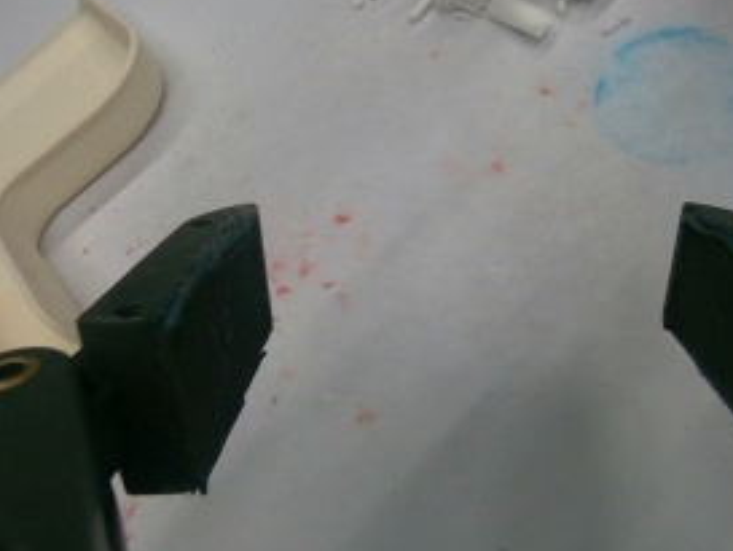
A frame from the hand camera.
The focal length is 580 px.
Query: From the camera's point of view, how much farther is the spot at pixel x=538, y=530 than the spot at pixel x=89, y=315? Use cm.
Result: The difference in camera distance, the spot at pixel x=538, y=530 minus the spot at pixel x=89, y=315, is 3.5 cm.
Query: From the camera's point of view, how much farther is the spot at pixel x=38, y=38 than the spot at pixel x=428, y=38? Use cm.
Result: The difference in camera distance, the spot at pixel x=38, y=38 minus the spot at pixel x=428, y=38, is 9.1 cm.
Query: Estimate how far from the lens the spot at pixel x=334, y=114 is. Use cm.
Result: The spot at pixel x=334, y=114 sits 19.1 cm from the camera.
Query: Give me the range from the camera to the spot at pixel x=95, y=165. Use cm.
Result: In camera coordinates, the spot at pixel x=95, y=165 has a depth of 21.0 cm.
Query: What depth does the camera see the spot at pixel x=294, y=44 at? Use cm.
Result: The range from the camera to the spot at pixel x=294, y=44 is 21.6 cm.
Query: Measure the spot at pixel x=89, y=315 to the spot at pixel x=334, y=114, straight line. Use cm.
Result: The Euclidean distance from the spot at pixel x=89, y=315 to the spot at pixel x=334, y=114 measures 13.0 cm.
